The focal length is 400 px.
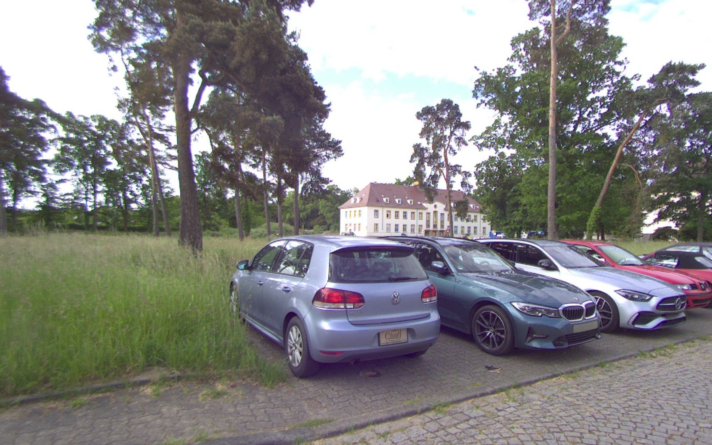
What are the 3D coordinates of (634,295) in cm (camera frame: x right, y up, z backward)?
(445, -112, -629)

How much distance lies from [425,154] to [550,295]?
5890 cm

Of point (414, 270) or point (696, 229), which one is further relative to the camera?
point (696, 229)

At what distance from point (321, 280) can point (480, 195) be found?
7430cm

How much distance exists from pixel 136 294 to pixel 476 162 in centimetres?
7909

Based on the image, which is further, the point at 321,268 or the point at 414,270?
the point at 414,270

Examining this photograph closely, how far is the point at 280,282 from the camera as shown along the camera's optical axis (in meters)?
4.70

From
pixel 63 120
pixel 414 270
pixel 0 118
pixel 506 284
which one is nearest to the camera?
pixel 414 270

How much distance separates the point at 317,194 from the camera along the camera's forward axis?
51193 millimetres

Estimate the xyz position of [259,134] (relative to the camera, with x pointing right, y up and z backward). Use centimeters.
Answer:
(-189, 165, -793)

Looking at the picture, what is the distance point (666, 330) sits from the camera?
6.58 m

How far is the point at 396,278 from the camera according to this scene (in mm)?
4242

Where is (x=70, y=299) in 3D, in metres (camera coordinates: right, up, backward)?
(-3.05, -0.79, -4.32)

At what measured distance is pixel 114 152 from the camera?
27.7 feet

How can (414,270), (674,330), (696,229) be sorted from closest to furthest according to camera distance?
(414,270)
(674,330)
(696,229)

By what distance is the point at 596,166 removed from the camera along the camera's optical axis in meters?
50.9

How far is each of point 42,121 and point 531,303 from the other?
324ft

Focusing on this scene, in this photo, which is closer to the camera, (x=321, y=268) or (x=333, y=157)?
(x=321, y=268)

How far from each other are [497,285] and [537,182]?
49837 mm

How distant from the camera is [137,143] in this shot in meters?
49.9

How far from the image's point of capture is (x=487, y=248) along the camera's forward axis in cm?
712

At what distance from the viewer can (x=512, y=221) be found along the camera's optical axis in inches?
2898

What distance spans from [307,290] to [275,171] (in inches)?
230
